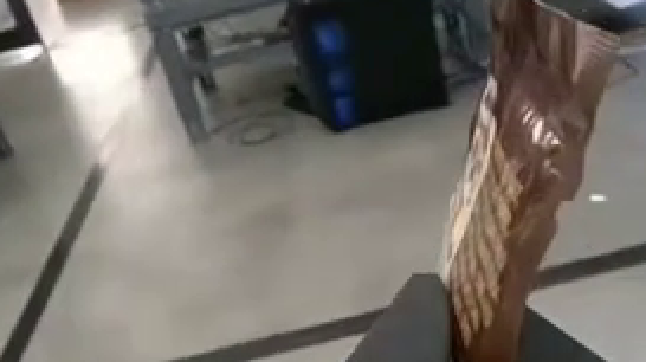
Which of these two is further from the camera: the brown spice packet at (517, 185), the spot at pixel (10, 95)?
Out of the brown spice packet at (517, 185) and the spot at pixel (10, 95), the one further from the camera is the spot at pixel (10, 95).
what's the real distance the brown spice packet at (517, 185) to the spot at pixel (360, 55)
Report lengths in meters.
The actual distance between the brown spice packet at (517, 185) and the spot at pixel (360, 55) is close to 2.56 meters.
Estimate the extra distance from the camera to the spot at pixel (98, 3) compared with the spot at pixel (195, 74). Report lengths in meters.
From the viewpoint, the spot at pixel (98, 3) is farther than the spot at pixel (195, 74) by approximately 2.08 meters.
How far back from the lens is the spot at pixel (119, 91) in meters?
The range from the camera to the spot at pixel (119, 91) is 3.77 meters.
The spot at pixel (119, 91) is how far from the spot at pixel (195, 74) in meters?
From the spot at pixel (195, 74) to the spot at pixel (119, 91) it is 0.92 meters.
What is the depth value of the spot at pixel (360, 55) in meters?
The distance between the lens and the spot at pixel (360, 55) is 2.60 meters.
